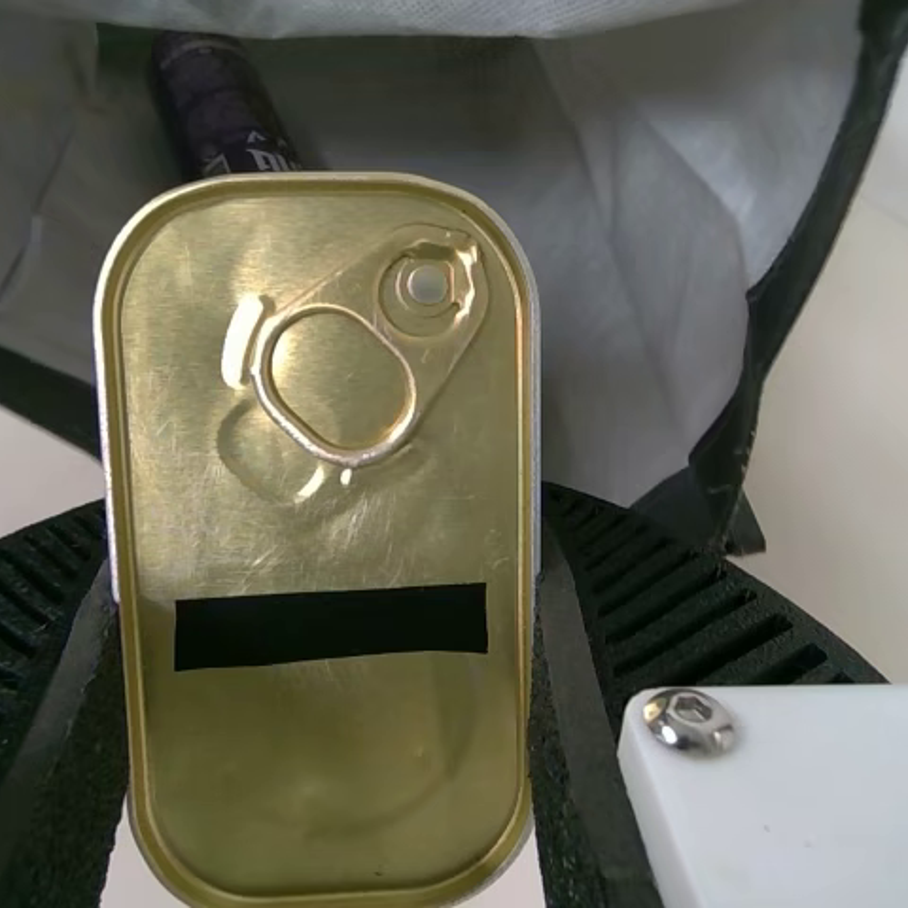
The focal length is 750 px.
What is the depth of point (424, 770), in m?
0.096
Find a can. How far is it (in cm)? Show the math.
Location: (314, 339)
Opposite edges: (112, 542), (534, 538)
Size in pixels = √((534 − 112)² + (542 − 538)²) = 422 px
Actual size ≈ 5.3 cm
Distance from the camera = focal length × actual size ÷ size in pixels = 750 × 5.3 ÷ 422 = 9.4 cm
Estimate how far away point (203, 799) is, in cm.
9.4
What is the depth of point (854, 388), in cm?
30.5
